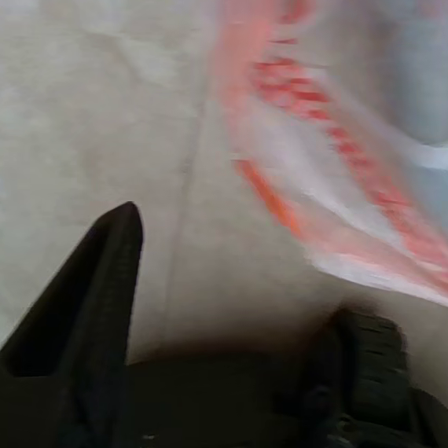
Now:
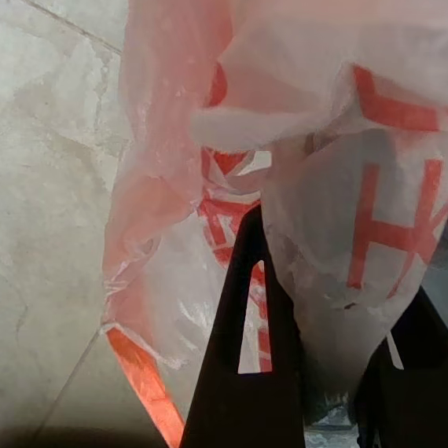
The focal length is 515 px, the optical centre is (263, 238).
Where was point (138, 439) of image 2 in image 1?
[248, 340]
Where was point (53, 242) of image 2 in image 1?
[114, 145]
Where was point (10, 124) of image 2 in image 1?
[44, 34]
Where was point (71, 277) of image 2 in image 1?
[139, 177]
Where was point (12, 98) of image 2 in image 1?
[38, 7]
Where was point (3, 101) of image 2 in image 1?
[32, 13]
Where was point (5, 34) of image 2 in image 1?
out of view
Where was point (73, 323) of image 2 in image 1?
[155, 226]
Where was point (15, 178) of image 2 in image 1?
[64, 88]
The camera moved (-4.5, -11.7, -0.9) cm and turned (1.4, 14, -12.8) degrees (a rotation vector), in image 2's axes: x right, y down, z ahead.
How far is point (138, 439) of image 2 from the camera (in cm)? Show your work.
In image 1: (248, 340)
Lens distortion: small
Corrected for the turn = (248, 340) rotated by (-1.4, -14, 12.8) degrees = (94, 337)
Shift in y = 337 − 439 = -102 px
Pixels from centre = 337 − 238 = 99 px
Depth = (focal length × move down − pixels from centre × move ahead) / shift = (515 × (-11.7) − 99 × (-0.9)) / (-102) = (-6025.5 − (-89.1)) / (-102) = -5936.4 / (-102) = 58.2 cm
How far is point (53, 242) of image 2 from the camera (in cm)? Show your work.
In image 1: (114, 145)
Lens distortion: small
Corrected for the turn = (114, 145) rotated by (-1.4, -14, 12.8) degrees = (-7, 100)
Shift in y = 100 − 242 = -142 px
Pixels from centre = 100 − 238 = -138 px
Depth = (focal length × move down − pixels from centre × move ahead) / shift = (515 × (-11.7) − (-138) × (-0.9)) / (-142) = (-6025.5 − 124.2) / (-142) = -6149.7 / (-142) = 43.3 cm
